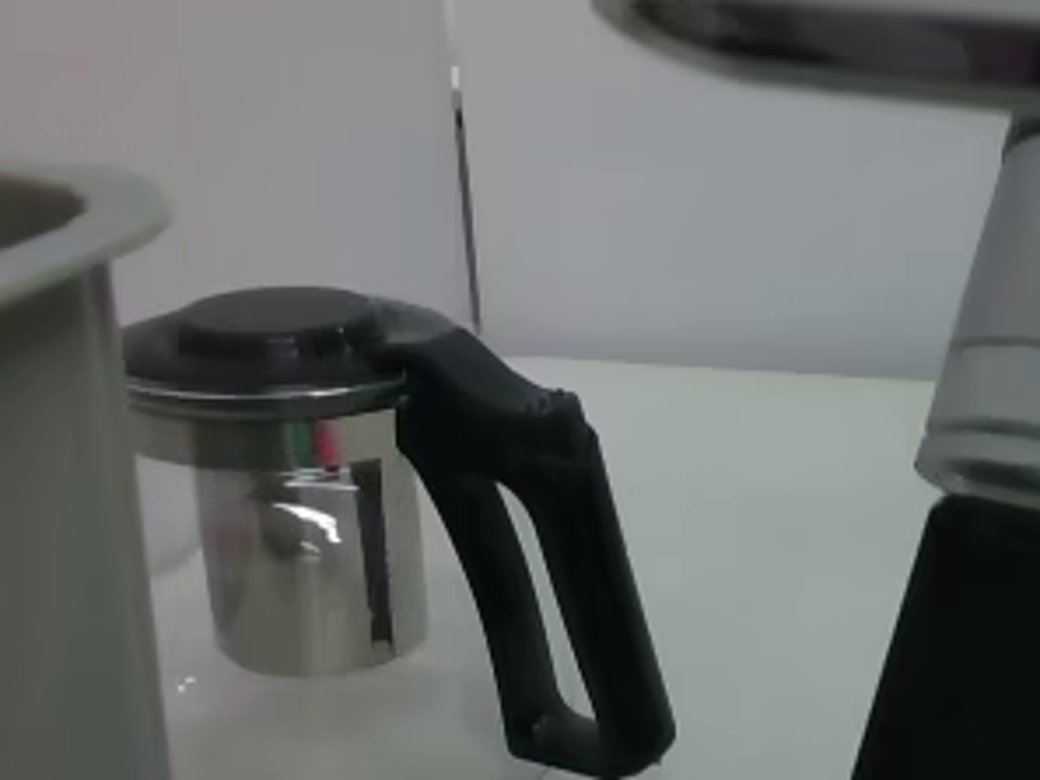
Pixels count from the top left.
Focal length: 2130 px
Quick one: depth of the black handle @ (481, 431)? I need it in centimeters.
46.7 centimeters
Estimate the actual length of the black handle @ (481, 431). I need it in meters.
0.107 meters
